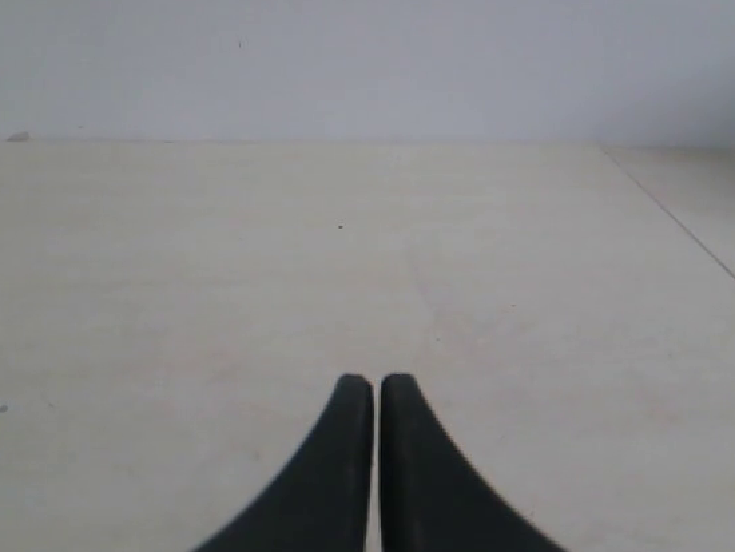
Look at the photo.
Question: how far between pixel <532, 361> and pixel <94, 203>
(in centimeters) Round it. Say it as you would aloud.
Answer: Thirty-five centimetres.

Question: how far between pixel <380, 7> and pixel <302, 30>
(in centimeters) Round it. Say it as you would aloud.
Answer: Seven centimetres.

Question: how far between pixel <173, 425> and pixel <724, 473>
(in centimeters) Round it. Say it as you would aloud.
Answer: Twenty-six centimetres.

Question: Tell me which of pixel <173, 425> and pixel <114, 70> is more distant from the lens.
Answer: Pixel <114, 70>.

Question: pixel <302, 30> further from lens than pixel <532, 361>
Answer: Yes.

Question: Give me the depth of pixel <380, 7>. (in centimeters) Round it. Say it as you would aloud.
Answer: Fifty-five centimetres.

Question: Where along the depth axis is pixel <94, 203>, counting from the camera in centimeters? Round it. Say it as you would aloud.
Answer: Fifty-one centimetres.

